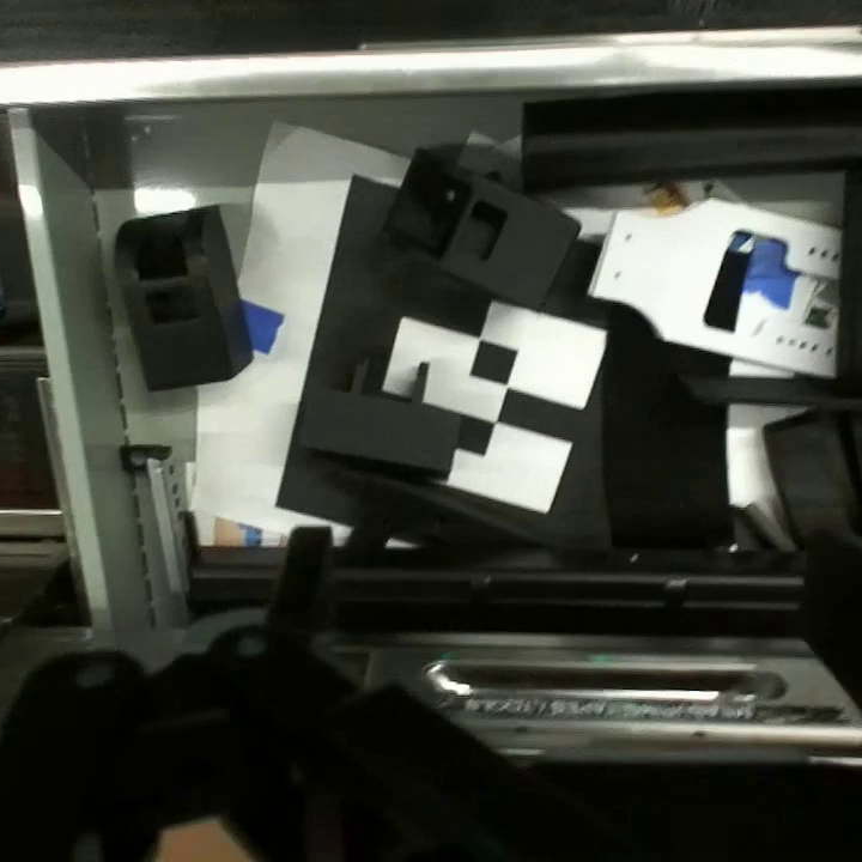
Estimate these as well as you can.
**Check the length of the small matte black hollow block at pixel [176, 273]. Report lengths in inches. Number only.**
3.3

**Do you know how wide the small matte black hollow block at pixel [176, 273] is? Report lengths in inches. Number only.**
2.2

